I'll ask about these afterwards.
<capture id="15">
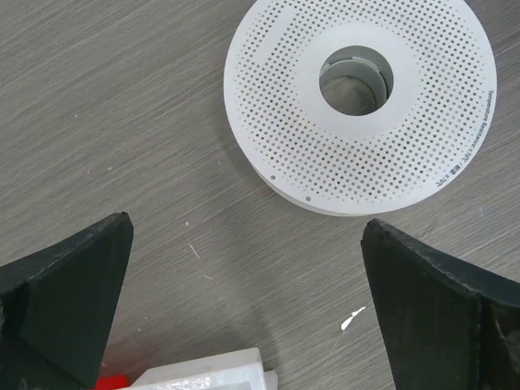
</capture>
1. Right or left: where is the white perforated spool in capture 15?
right
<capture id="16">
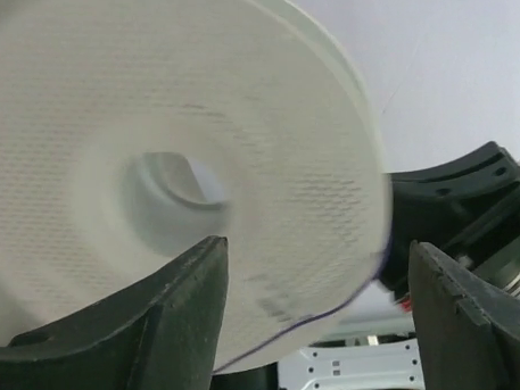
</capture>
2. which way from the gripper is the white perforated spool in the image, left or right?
left
